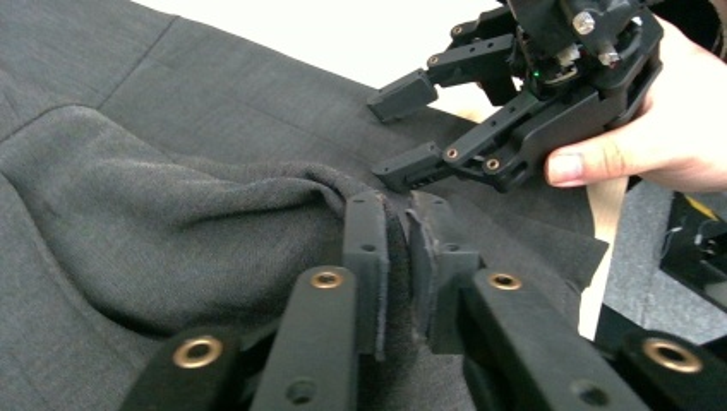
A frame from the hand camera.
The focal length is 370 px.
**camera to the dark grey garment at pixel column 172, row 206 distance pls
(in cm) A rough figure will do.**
About 17 centimetres.

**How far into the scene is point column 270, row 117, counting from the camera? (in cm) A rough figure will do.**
Point column 270, row 117 sits about 23 centimetres away.

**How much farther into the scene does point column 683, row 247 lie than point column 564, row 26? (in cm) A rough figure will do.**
Around 91 centimetres deeper.

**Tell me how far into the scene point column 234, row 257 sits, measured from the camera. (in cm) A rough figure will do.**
Approximately 17 centimetres.

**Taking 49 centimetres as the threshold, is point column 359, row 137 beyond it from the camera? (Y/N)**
N

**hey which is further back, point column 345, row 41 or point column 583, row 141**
Point column 345, row 41 is the more distant one.

